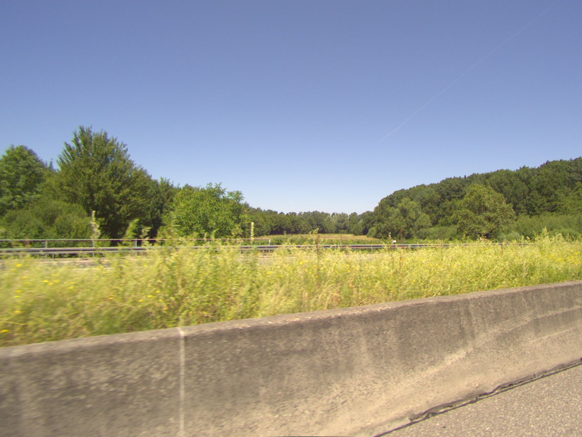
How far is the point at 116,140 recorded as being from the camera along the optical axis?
38.7 meters

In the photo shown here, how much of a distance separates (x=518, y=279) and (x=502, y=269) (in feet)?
1.26

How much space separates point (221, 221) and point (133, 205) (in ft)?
43.8

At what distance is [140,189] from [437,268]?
127ft

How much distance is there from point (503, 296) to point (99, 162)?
127ft

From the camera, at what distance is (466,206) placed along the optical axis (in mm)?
74393

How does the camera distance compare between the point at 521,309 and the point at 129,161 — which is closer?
the point at 521,309

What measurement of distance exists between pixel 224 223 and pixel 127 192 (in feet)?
49.4

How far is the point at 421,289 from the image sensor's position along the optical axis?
3.51m

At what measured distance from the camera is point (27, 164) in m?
34.8

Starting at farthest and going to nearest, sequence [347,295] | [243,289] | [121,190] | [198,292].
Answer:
[121,190] > [347,295] > [243,289] > [198,292]

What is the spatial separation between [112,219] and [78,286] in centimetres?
3652

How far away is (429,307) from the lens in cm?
309

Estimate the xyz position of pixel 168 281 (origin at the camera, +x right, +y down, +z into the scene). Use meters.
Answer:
(-1.00, 0.49, 2.98)

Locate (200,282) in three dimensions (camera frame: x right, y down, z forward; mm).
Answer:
(-807, 550, 3257)

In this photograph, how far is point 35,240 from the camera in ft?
70.6

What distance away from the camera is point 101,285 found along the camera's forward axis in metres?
2.79

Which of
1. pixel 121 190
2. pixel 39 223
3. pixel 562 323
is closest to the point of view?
pixel 562 323

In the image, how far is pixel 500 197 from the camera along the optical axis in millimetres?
71519

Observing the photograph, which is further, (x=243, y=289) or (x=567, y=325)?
(x=567, y=325)

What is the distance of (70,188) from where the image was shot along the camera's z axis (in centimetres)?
3558

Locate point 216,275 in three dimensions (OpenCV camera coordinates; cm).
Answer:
(-66, 49, 323)

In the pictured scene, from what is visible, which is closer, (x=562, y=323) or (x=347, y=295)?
(x=347, y=295)
